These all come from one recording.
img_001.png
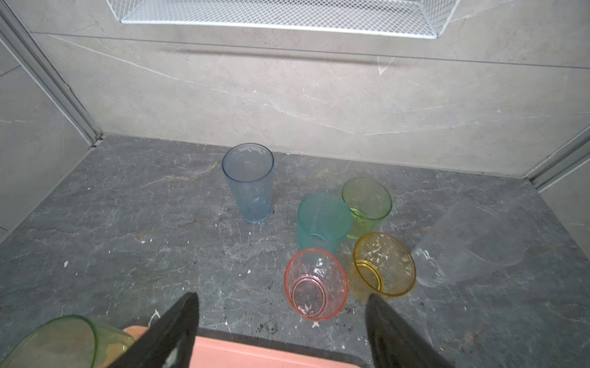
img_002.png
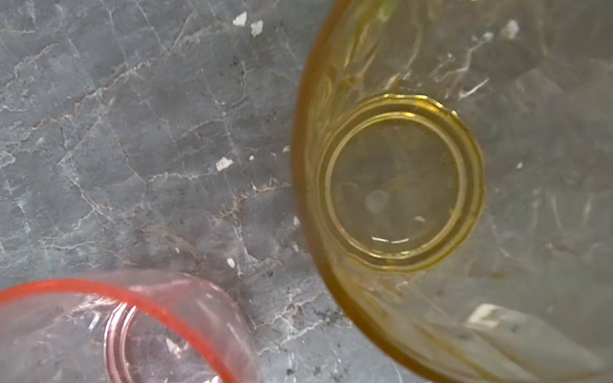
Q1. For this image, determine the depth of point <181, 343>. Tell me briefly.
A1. Point <181, 343> is at a depth of 15.6 cm.

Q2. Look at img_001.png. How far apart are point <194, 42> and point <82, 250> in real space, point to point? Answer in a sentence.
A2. A string stretched from point <194, 42> to point <82, 250> would measure 43.1 cm.

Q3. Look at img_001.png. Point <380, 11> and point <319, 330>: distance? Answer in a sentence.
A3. Measured point to point, point <380, 11> and point <319, 330> are 44.1 cm apart.

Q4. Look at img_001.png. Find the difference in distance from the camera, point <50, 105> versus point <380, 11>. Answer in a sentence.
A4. Measured from the camera, point <50, 105> sits behind point <380, 11> by 23.4 cm.

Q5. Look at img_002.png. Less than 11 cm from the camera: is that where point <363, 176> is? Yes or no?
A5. no

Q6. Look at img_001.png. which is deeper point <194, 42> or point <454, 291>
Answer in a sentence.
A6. Between point <194, 42> and point <454, 291>, the greater distance from the camera belongs to point <194, 42>.

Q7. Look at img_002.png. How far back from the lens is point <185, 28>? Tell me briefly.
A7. The camera sees point <185, 28> at a depth of 16.3 cm.

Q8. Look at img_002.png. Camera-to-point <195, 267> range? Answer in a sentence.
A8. From where the picture was taken, point <195, 267> is about 15.8 cm away.

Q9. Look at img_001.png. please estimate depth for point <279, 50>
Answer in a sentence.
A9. The distance from the camera to point <279, 50> comes out to 39.5 cm.

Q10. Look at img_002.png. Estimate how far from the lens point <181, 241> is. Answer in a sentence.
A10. The estimated depth of point <181, 241> from the camera is 15.8 cm.

